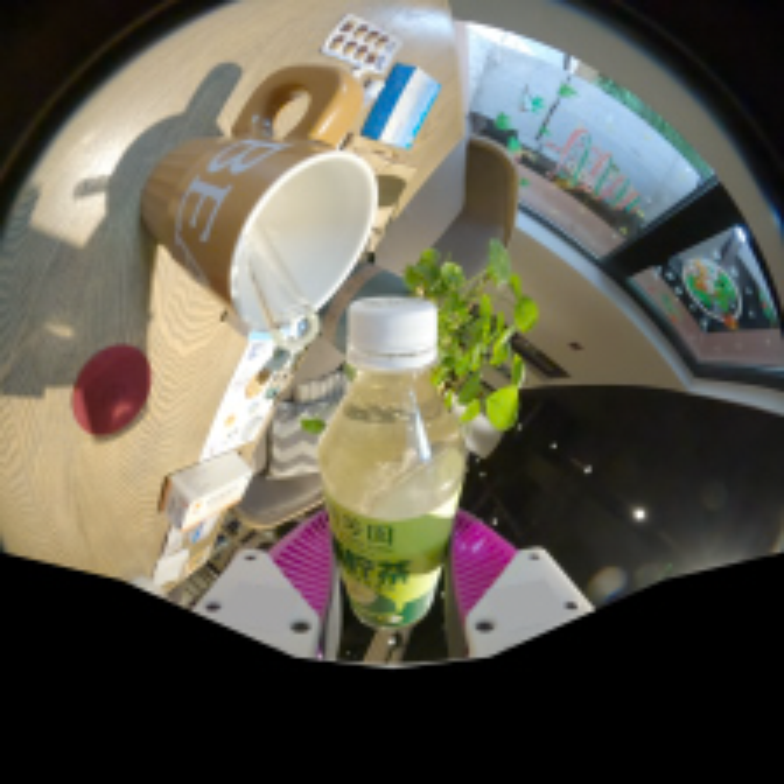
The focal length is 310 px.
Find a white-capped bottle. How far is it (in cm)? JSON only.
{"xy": [390, 456], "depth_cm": 8.7}
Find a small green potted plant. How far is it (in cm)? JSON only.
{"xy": [474, 323], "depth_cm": 33.4}
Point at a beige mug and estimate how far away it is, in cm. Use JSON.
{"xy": [274, 218], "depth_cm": 14.3}
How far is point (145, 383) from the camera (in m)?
0.200
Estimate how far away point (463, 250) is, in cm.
131.2
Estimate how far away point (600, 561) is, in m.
2.381
